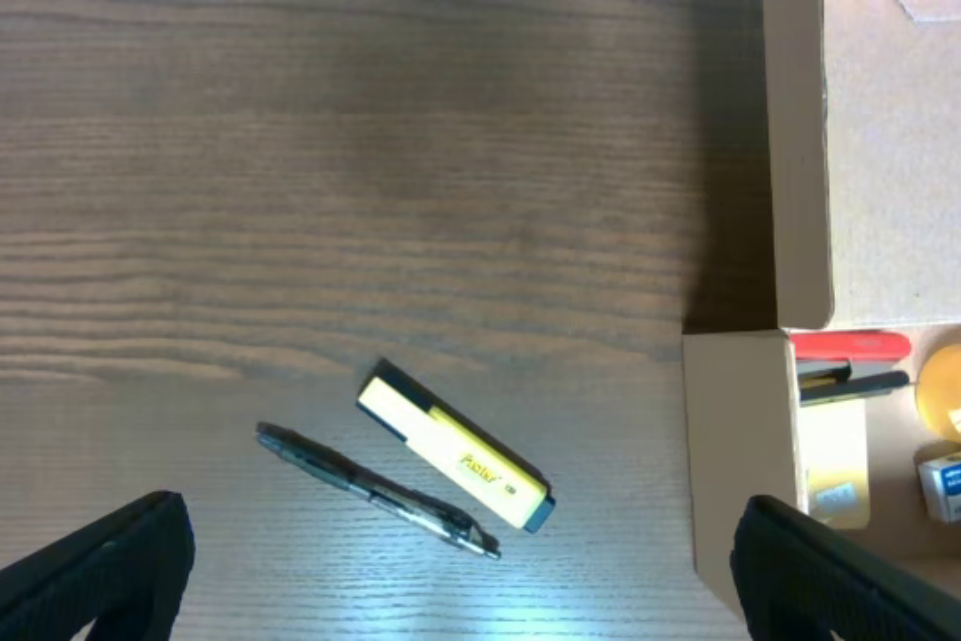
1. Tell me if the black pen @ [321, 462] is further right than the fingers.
No
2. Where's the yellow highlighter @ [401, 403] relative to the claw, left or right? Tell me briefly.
It's left for the yellow highlighter.
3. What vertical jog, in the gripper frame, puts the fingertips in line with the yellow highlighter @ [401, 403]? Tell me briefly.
Move the gripper 9.6 cm down.
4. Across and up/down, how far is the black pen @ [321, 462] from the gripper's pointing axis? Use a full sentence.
It's 7.1 cm left and 12.7 cm down in the gripper's frame.
